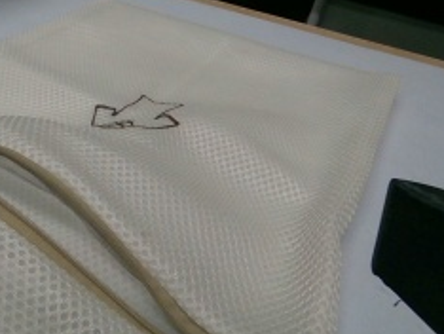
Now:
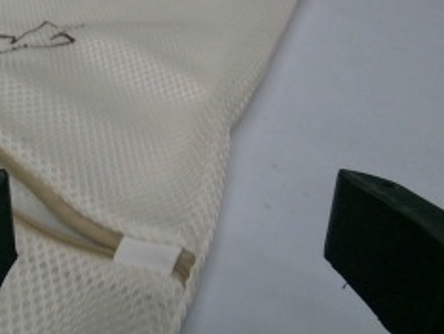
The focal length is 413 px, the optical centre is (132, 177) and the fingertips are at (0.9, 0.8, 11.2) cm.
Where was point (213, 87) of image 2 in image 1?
[317, 192]
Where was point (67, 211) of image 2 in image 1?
[181, 317]
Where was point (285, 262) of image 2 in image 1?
out of view
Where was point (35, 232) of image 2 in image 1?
out of view
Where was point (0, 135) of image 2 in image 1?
[122, 228]
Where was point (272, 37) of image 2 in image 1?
[371, 141]
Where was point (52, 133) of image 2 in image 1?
[167, 228]
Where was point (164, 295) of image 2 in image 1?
out of view
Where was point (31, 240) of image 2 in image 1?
out of view
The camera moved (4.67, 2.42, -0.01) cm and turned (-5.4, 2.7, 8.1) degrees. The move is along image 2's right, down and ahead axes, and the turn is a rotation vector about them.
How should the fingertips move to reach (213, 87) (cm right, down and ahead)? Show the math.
Match in image 1: (317, 192)
Lens distortion: small
Without the rotation = (317, 192) rotated by (5.4, -2.7, -8.1) degrees = (292, 129)
Disparity in x = 292 - 213 = 79 px
Pixels from centre = 292 - 132 = 160 px
Depth = (focal length * move right - pixels from centre * move ahead) / disparity = (413 * 4.67 - 160 * (-0.01)) / 79 = (1928.71 - (-1.6)) / 79 = 1930.31 / 79 = 24.4 cm
Right of the camera = (x - centre x) * depth / focal length = (213 - 132) * 24.4 / 413 = 4.8 cm
Down from the camera = (y - centre y) * depth / focal length = (87 - 177) * 24.4 / 413 = -5.3 cm
Offset = (right, down, depth) - fingertips = (4.8, -5.3, 24.4) - (0.9, 0.8, 11.2) = (3.9, -6.1, 13.2) cm
Would closing now pinch that exact spot? no
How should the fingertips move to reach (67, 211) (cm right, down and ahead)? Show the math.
Match in image 1: (181, 317)
Lens distortion: small
Without the rotation = (181, 317) rotated by (5.4, -2.7, -8.1) degrees = (176, 268)
Disparity in x = 176 - 67 = 109 px
Pixels from centre = 176 - 132 = 44 px
Depth = (focal length * move right - pixels from centre * move ahead) / disparity = (413 * 4.67 - 44 * (-0.01)) / 109 = (1928.71 - (-0.44)) / 109 = 1929.15 / 109 = 17.7 cm
Right of the camera = (x - centre x) * depth / focal length = (67 - 132) * 17.7 / 413 = -2.8 cm
Down from the camera = (y - centre y) * depth / focal length = (211 - 177) * 17.7 / 413 = 1.5 cm
Offset = (right, down, depth) - fingertips = (-2.8, 1.5, 17.7) - (0.9, 0.8, 11.2) = (-3.7, 0.7, 6.5) cm
Would closing now pinch that exact spot? no
